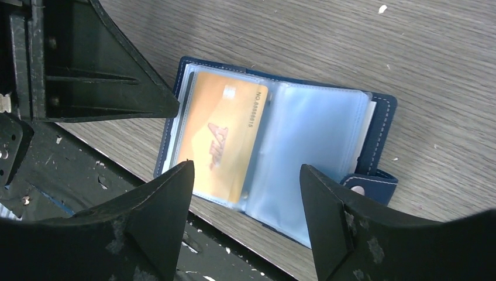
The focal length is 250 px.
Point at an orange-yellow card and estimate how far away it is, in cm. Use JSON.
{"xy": [228, 99], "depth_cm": 17.7}
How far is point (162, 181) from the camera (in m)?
0.111
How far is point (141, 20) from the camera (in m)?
0.214
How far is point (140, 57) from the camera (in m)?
0.149
